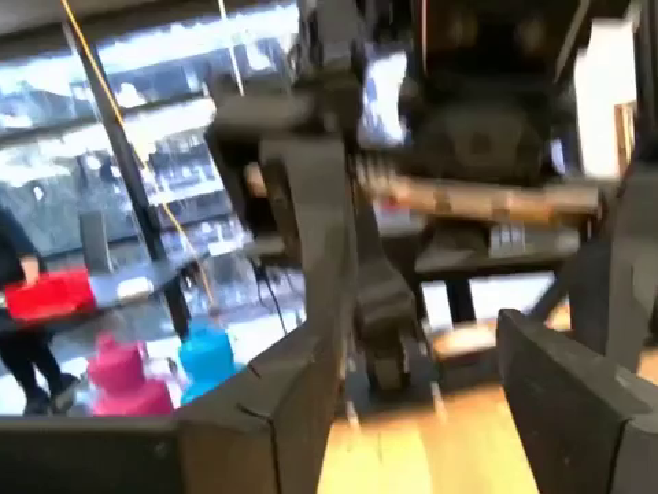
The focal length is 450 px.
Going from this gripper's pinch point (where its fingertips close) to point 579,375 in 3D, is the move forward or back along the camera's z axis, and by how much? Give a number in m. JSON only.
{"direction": "back", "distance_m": 0.041}

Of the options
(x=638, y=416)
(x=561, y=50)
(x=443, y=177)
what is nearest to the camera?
(x=638, y=416)

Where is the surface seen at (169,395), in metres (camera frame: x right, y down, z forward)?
(-0.168, 0.158, 0.485)

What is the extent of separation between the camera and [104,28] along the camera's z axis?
2849 millimetres

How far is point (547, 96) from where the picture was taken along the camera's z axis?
14.8cm

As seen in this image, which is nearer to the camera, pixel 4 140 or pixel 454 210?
pixel 454 210

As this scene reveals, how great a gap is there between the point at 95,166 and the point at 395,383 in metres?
3.10

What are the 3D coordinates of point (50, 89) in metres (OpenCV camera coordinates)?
(-1.769, -1.002, 2.995)

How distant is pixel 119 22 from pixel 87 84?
1.458ft

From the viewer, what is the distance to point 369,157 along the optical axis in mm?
168

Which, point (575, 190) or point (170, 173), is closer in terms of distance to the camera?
point (575, 190)

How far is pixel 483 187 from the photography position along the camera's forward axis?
0.542 ft

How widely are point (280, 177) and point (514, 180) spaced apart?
3.51 inches

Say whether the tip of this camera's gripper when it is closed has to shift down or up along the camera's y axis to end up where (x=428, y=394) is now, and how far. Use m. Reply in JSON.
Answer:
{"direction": "down", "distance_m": 0.172}

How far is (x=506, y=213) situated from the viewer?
0.540ft

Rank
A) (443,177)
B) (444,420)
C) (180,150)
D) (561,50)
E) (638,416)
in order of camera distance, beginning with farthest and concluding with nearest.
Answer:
(180,150) → (444,420) → (443,177) → (561,50) → (638,416)

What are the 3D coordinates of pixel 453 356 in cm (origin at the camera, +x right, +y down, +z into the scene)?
(18.9, 16.5, 65.6)

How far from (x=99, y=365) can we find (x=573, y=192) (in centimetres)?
47.3

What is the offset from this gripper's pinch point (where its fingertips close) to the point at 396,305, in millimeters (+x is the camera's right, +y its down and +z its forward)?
(62, 50, 421)

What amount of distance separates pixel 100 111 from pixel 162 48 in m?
0.58

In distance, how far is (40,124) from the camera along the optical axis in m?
3.06

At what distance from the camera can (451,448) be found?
487 millimetres

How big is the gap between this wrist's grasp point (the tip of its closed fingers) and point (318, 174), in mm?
78

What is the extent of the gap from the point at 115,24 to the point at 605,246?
3.32 meters

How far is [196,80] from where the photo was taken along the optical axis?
289.9 centimetres

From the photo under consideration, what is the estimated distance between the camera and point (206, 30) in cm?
281.1

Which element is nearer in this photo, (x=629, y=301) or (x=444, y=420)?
(x=629, y=301)
